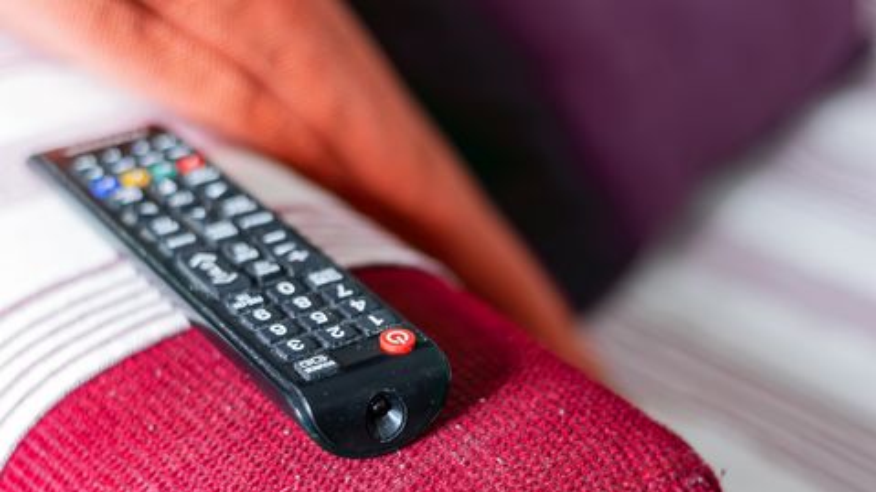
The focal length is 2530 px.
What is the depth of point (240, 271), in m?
0.759
